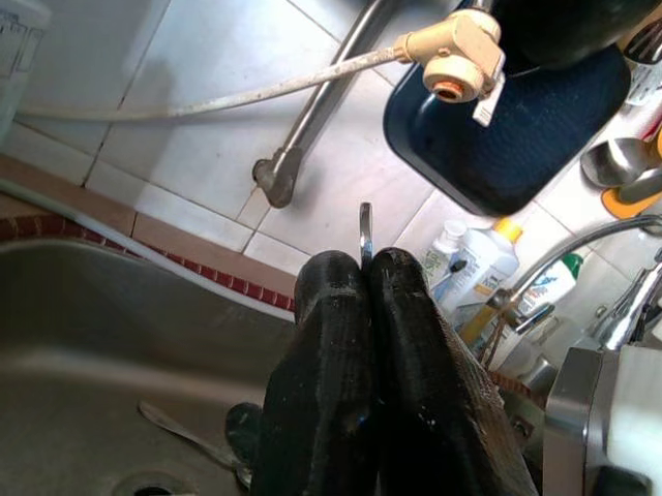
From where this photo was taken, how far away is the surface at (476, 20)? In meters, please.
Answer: 0.268m
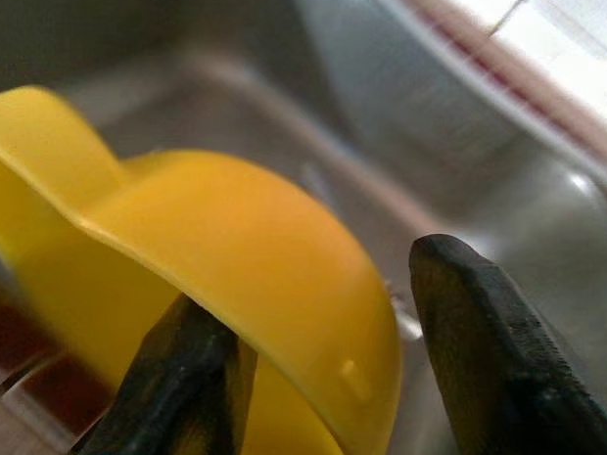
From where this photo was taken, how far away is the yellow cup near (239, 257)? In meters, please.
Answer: 0.069m
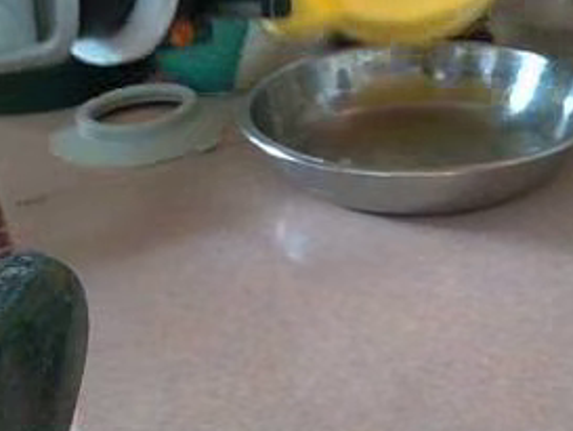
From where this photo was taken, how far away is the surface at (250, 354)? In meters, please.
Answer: 0.281m
